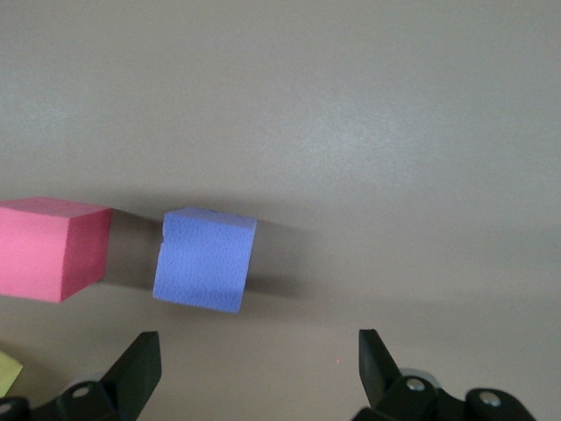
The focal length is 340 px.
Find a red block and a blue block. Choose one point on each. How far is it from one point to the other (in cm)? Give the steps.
Red block: pixel (53, 239), depth ≈ 21.9 cm
Blue block: pixel (203, 260), depth ≈ 22.6 cm
Gap in the image plane ≈ 9.7 cm
Depth gap = 22.6 - 21.9 = 0.7 cm
Total distance = √(gap in the image plane² + depth gap²) = √(9.7² + 0.7²) = 9.7 cm
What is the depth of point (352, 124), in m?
0.270
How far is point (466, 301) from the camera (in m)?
0.287
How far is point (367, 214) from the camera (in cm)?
27.8
